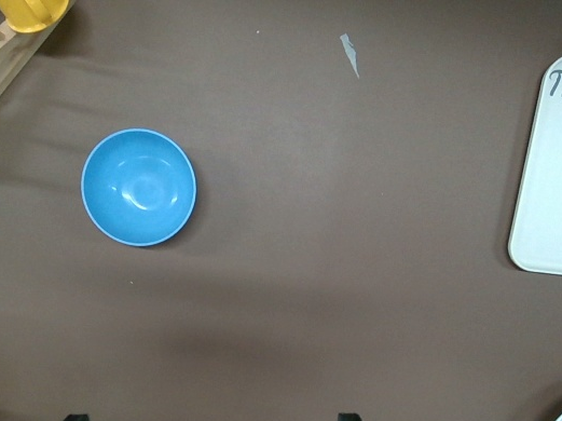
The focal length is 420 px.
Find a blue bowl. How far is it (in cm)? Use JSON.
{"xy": [138, 177], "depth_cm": 52.0}
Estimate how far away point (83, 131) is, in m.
0.525
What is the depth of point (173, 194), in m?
0.521
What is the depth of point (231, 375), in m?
0.565
